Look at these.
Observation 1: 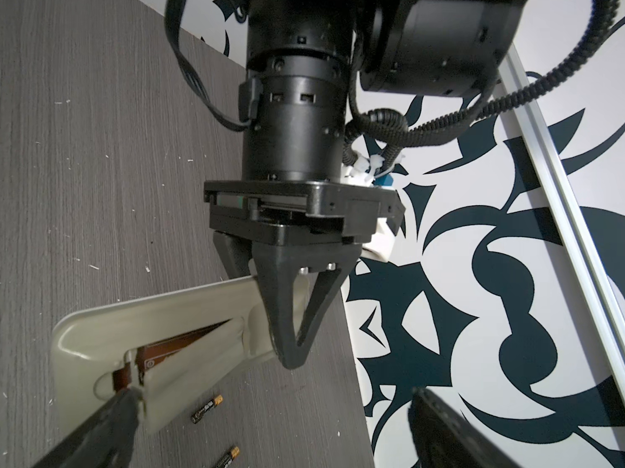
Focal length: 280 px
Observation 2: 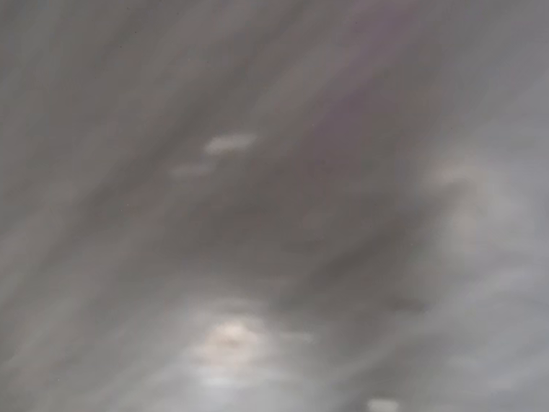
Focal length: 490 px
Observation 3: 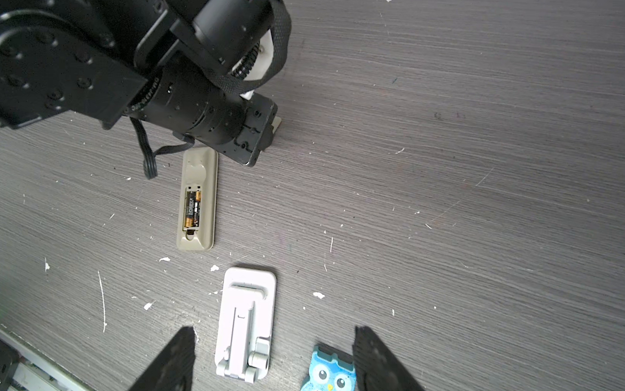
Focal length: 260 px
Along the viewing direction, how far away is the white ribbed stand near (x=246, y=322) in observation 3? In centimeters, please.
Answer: ~28.7 centimeters
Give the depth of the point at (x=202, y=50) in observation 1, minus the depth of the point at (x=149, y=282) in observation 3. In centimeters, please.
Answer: 18.8 centimeters
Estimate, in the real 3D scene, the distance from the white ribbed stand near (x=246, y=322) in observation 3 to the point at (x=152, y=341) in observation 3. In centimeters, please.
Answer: ~14.4 centimeters
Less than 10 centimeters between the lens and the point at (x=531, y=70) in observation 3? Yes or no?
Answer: no
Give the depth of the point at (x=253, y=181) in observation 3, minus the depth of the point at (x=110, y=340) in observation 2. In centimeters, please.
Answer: 28.5 centimeters
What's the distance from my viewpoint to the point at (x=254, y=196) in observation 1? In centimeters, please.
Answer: ~14.3 centimeters
